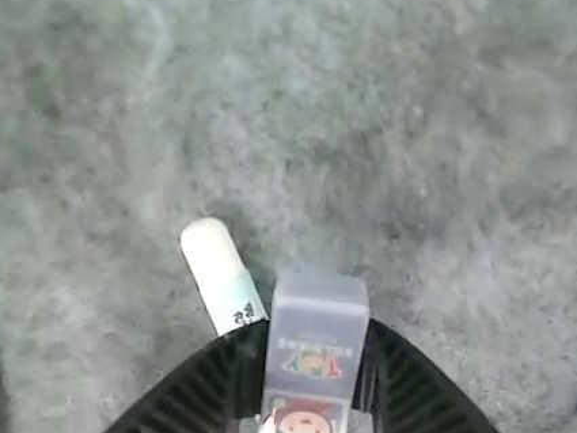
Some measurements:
For the small sleeved eraser at pixel column 307, row 378 versus the point at column 566, row 379, the deeper object is the point at column 566, row 379.
The depth at the point at column 532, row 190 is 13.6cm.
Of the point at column 378, row 331 and the point at column 554, row 338, the shallower in depth is the point at column 378, row 331.
Taking depth into account, the point at column 425, row 296 and the small sleeved eraser at pixel column 307, row 378 are 4.4cm apart.
In this image, the depth of the point at column 124, row 236 is roughly 15.2cm.
The camera sees the point at column 425, row 296 at a depth of 14.7cm.
The point at column 566, row 379 and the point at column 532, row 190 sit about 5.0cm from each other.
The distance from the camera to the point at column 75, row 8 is 13.8cm.
